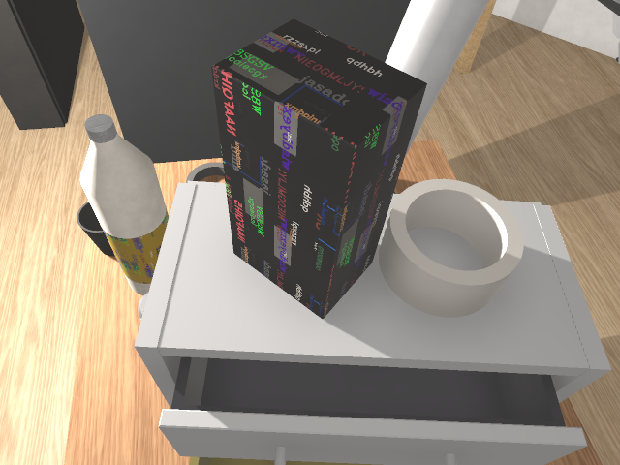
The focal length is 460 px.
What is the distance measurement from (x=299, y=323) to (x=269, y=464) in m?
0.226

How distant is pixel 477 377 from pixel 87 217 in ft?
2.032

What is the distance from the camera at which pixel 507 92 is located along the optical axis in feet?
8.371

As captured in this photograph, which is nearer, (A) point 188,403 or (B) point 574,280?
(A) point 188,403

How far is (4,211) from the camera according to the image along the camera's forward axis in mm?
1854

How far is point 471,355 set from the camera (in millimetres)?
336

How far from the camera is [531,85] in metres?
2.605

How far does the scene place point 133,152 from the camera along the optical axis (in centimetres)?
55.1

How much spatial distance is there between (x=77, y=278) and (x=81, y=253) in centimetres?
11.2

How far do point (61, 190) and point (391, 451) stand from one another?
6.432 feet

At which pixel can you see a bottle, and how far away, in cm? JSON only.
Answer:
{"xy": [125, 201], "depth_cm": 55.6}

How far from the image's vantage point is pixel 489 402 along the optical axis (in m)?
0.425

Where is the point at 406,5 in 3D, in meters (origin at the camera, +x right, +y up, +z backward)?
(0.219, 0.516, -1.056)

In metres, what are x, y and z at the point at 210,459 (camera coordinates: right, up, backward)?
(-0.103, -0.236, -0.482)

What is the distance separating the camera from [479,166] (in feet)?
7.167

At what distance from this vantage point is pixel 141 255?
0.644 meters

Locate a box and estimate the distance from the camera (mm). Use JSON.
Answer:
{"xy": [311, 157], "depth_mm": 233}

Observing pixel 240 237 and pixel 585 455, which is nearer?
pixel 240 237

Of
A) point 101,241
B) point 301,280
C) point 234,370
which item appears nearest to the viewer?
point 301,280
